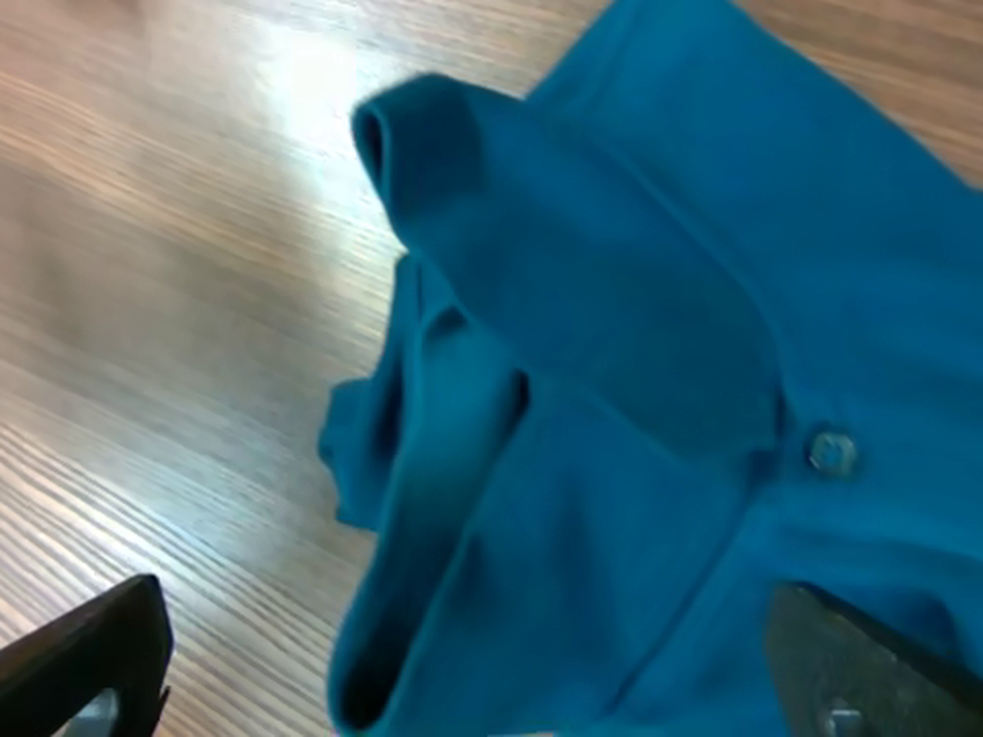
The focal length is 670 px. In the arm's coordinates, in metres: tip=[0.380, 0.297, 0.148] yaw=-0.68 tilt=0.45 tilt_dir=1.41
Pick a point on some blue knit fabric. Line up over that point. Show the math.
Blue knit fabric: at (576, 473)
Going straight down, the gripper lands at: (559, 480)
Gap right in the image ≈ 0.005 m
Gap up in the image ≈ 0.002 m
Image right, in the arm's axes = (cos(yaw), sin(yaw)) = (cos(-0.68), sin(-0.68)) = (0.778, -0.629)
Image up, in the arm's axes = (-sin(yaw), cos(yaw)) = (0.629, 0.778)
Move = gap right × image right + gap up × image up = 0.005 × (0.778, -0.629) + 0.002 × (0.629, 0.778) = (0.005, -0.002) m
Target = tip + move = (0.380, 0.297) + (0.005, -0.002) = (0.385, 0.295) m
Distance to move = √(0.005² + (-0.002)²) = 0.005 m
Already lined up (within 0.02 m)? 0.005 < 0.02, so yes
